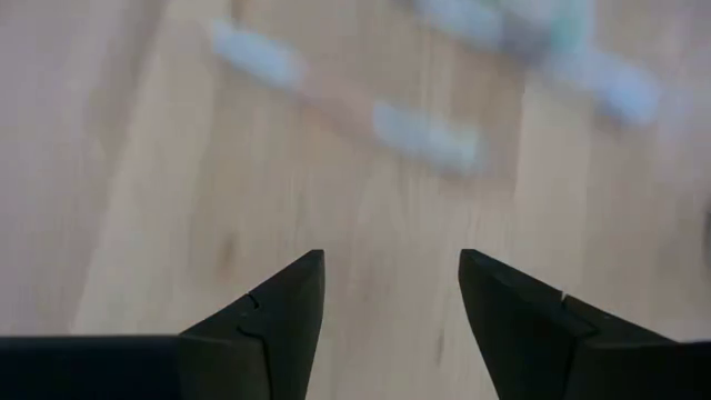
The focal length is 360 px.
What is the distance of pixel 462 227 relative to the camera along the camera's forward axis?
0.22m

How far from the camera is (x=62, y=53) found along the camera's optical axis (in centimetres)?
21.7

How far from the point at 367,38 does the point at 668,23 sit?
8.66 inches

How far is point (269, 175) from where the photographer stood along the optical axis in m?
0.21

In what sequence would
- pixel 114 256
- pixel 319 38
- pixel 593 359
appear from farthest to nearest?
pixel 319 38 > pixel 114 256 > pixel 593 359

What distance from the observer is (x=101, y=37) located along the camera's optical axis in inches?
8.71

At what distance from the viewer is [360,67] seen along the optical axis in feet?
0.76

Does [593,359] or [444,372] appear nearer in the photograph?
[593,359]

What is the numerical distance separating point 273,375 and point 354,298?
14.4cm

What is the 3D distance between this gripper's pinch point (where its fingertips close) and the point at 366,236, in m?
0.10

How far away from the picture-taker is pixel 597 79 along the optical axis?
0.796ft

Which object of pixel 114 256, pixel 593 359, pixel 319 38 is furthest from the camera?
pixel 319 38

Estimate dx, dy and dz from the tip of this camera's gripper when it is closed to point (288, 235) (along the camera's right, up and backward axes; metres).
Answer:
(-0.051, -0.001, -0.098)

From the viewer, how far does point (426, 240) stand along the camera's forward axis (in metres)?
0.21

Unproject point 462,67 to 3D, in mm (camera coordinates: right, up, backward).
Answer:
(70, 89, -236)

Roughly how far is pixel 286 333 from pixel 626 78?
0.29 meters

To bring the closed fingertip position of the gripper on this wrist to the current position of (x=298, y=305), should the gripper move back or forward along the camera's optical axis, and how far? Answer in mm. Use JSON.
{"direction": "back", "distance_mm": 35}

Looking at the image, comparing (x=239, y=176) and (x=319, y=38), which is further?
(x=319, y=38)

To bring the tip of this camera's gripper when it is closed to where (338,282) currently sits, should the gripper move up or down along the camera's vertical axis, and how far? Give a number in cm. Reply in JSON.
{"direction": "down", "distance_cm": 2.8}

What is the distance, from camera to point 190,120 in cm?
21.6

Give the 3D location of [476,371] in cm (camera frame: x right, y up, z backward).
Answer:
(6.7, -9.6, -20.0)

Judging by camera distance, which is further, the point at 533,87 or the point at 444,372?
the point at 533,87

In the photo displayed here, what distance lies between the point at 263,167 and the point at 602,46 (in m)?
0.25

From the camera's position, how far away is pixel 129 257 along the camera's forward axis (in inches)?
7.80

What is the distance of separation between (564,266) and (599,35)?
167mm

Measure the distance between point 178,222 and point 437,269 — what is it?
0.499 ft

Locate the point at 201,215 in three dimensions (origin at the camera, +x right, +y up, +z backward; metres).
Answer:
(-0.090, -0.008, -0.206)
